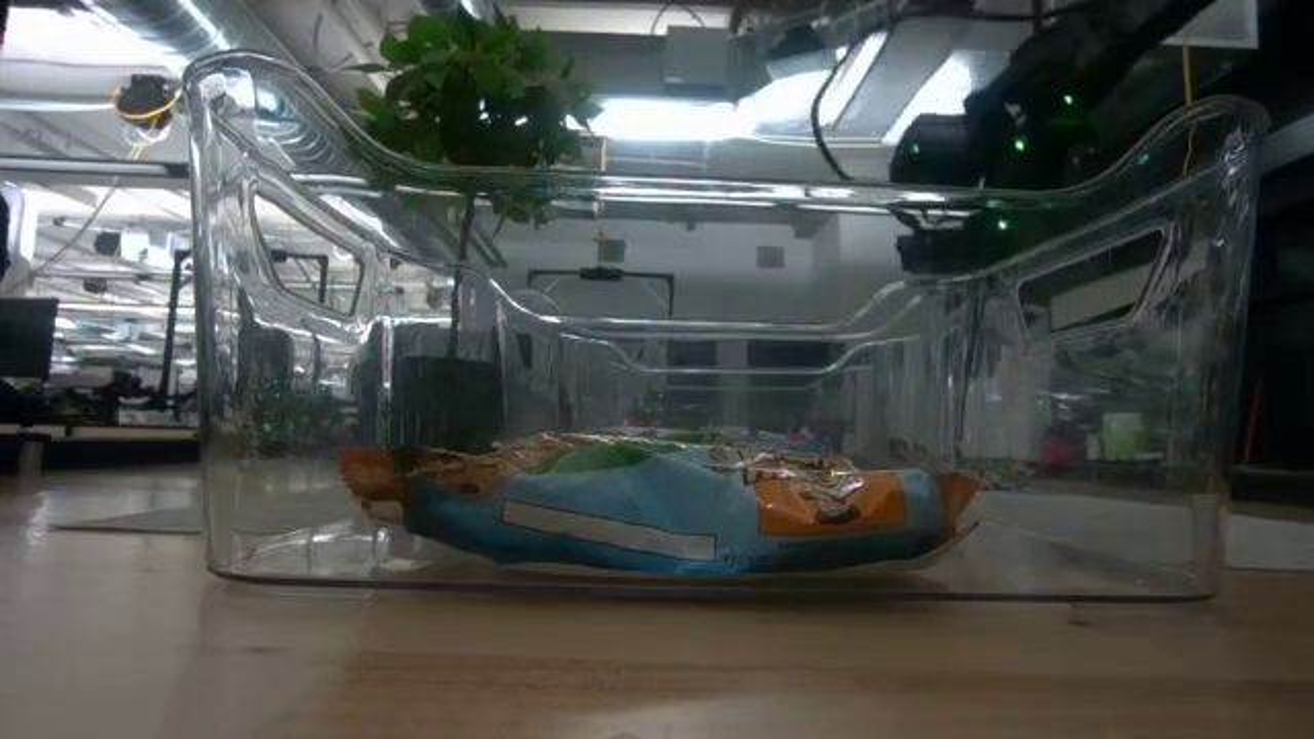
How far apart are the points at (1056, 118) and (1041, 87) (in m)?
0.049
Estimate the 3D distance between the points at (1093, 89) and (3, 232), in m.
0.752
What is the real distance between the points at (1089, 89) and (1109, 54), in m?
0.031
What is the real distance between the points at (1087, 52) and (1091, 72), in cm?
1.9
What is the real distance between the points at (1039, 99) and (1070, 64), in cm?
2.9
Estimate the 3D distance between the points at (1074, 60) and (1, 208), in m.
0.714
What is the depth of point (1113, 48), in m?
0.493
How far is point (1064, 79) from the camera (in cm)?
50.2
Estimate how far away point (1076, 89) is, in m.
0.517
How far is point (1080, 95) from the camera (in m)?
0.527
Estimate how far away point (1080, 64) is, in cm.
49.6
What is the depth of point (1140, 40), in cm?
50.1
